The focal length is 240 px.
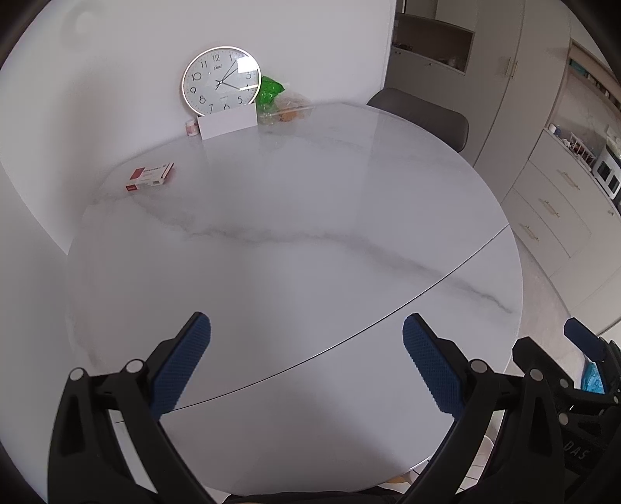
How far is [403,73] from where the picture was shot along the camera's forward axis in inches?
69.59

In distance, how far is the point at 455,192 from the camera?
1.791 ft

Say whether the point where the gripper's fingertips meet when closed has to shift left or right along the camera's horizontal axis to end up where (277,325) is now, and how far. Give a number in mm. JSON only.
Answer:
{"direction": "left", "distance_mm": 43}

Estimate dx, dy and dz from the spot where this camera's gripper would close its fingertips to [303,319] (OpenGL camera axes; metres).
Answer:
(-0.004, -0.064, -0.218)

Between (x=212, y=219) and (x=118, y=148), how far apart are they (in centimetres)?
53.8

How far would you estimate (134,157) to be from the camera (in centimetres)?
62.7

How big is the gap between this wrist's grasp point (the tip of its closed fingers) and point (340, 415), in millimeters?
234

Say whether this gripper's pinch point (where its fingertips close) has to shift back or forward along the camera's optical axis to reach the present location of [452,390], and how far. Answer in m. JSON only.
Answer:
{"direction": "back", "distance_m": 0.067}

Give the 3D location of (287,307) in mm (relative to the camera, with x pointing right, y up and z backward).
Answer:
(-30, -83, -360)

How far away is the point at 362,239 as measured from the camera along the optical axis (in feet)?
1.438

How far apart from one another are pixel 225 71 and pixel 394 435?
37.56 inches

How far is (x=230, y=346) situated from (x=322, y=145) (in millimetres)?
560

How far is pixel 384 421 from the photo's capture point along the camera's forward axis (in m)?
0.260

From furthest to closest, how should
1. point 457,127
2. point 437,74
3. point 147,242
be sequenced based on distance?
1. point 437,74
2. point 457,127
3. point 147,242

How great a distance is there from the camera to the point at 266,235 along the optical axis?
43.7 cm

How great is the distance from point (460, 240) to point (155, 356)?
55.1cm

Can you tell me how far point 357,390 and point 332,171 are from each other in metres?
0.475

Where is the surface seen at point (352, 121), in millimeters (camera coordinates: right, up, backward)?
(160, 464, -742)

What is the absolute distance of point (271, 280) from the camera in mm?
384

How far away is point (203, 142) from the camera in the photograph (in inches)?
25.44

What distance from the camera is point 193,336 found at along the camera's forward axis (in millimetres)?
95

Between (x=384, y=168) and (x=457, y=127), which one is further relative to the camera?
(x=457, y=127)

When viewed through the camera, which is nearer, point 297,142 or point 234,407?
point 234,407

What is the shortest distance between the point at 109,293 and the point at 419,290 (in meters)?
0.583

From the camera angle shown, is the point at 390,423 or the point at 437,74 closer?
the point at 390,423

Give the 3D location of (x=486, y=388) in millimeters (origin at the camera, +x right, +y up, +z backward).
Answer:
(61, -45, -54)

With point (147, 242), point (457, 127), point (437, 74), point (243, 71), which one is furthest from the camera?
point (437, 74)
